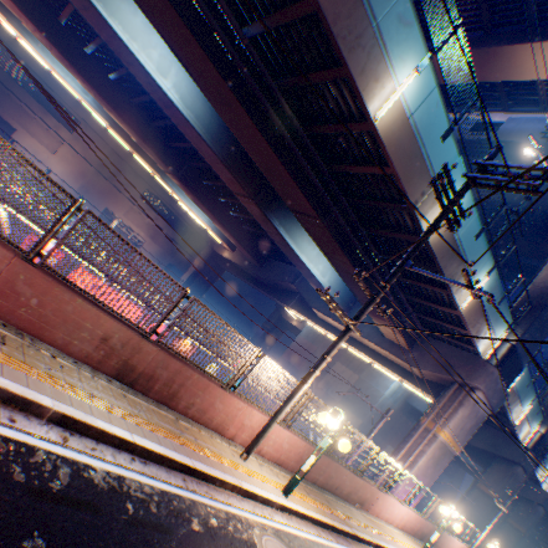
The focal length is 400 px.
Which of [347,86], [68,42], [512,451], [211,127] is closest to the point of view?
[347,86]

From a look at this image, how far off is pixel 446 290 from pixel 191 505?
1491 cm

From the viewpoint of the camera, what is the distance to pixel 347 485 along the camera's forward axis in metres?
13.4

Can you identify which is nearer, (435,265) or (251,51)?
(251,51)

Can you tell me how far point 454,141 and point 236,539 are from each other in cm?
1374

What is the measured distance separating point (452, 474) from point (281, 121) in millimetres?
83470

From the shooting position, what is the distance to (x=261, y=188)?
21014mm

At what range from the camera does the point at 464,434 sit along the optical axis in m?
21.4

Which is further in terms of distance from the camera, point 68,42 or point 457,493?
point 457,493

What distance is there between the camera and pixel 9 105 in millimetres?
40349

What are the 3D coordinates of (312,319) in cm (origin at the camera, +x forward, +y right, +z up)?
(3115, 295, -374)

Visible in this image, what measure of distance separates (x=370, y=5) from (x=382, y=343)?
18.2 meters

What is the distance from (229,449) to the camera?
8.96 metres

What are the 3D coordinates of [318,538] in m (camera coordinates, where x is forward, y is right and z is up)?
(8.65, 1.03, -6.15)

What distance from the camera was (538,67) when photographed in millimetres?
23190

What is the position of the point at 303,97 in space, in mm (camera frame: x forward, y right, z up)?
(13737, 920, 5634)

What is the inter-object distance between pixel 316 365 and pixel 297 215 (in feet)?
32.3

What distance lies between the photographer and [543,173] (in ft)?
31.0

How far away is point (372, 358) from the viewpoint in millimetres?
26151

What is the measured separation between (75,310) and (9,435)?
2.79 metres

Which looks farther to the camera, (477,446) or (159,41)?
(477,446)

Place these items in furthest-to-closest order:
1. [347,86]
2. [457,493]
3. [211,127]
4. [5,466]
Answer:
[457,493] > [211,127] > [347,86] > [5,466]

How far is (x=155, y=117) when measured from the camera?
2712 centimetres
